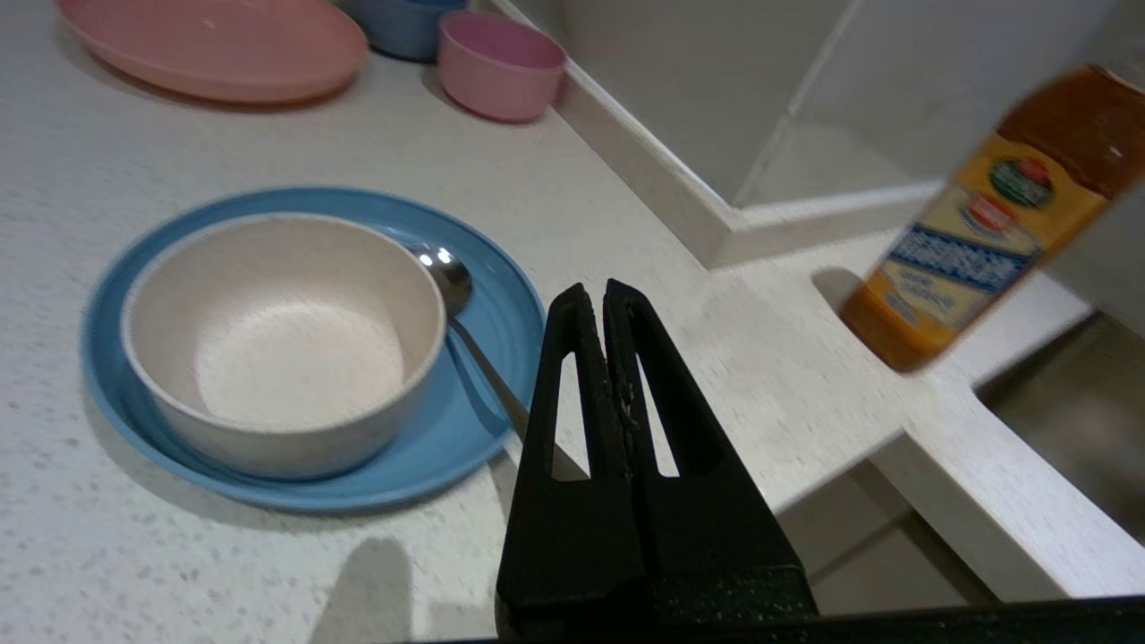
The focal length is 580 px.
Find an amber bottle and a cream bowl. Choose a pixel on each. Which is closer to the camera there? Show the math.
Amber bottle: pixel (975, 233), depth ~ 34.8 cm
Cream bowl: pixel (285, 340), depth ~ 27.5 cm
Compare the depths: 27.5 < 34.8
Answer: cream bowl
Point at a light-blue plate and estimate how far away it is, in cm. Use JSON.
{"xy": [447, 439], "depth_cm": 26.3}
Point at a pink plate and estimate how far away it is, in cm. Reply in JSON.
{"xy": [216, 45], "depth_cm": 45.0}
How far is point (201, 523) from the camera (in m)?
0.22
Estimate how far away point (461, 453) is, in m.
0.26
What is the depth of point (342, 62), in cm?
46.7
